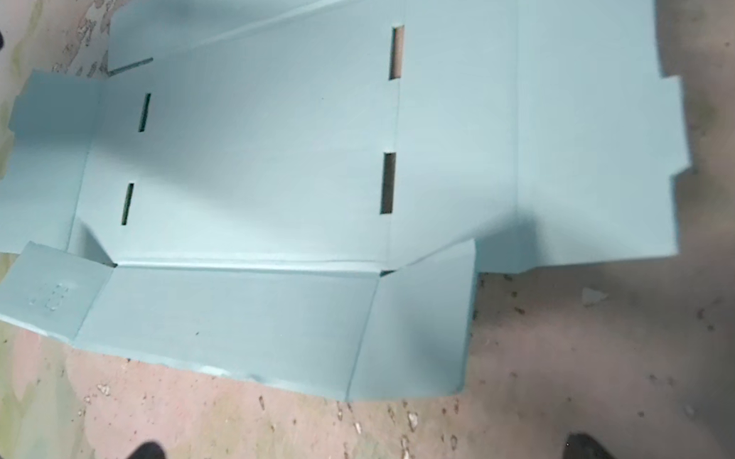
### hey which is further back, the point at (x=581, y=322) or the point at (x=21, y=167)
The point at (x=21, y=167)

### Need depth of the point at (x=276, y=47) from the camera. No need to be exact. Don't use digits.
Twenty centimetres

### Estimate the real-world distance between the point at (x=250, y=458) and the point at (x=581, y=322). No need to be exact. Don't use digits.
Thirteen centimetres

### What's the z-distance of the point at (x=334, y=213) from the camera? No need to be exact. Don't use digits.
Eighteen centimetres

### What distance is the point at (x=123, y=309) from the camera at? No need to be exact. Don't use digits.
Twenty-one centimetres

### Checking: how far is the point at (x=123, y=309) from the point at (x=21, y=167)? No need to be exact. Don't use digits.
Twelve centimetres

